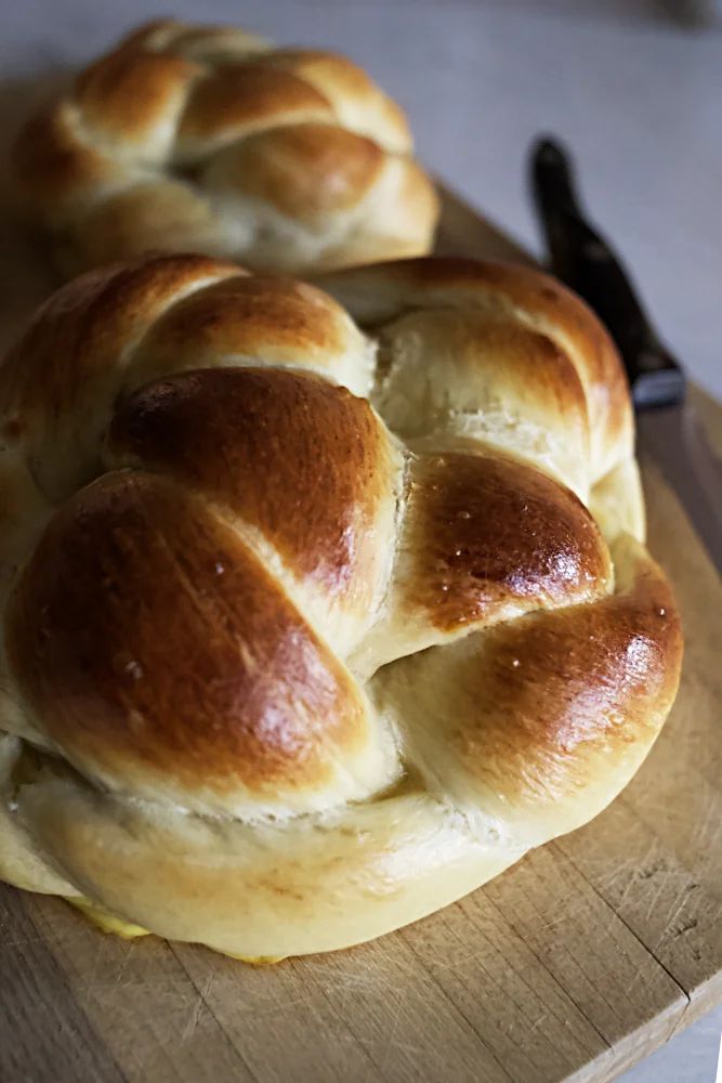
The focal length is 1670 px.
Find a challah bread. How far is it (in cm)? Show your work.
Pixel: (224, 157)
Endpoints: (16, 144), (425, 177)
Apparent size = sqrt((425 - 16)^2 + (177 - 144)^2) = 410 px
Physical size: about 15.9 cm
Distance = focal length * physical size / apparent size = 1670 * 15.9 / 410 = 64.8 cm
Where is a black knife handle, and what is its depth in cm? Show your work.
Pixel: (601, 279)
Endpoints: (532, 152), (668, 405)
Apparent size = sqrt((668 - 532)^2 + (405 - 152)^2) = 287 px
Physical size: about 11.5 cm
Distance = focal length * physical size / apparent size = 1670 * 11.5 / 287 = 66.9 cm
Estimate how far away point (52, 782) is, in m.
0.471
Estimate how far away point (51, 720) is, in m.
0.456
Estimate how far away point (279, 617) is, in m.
0.452
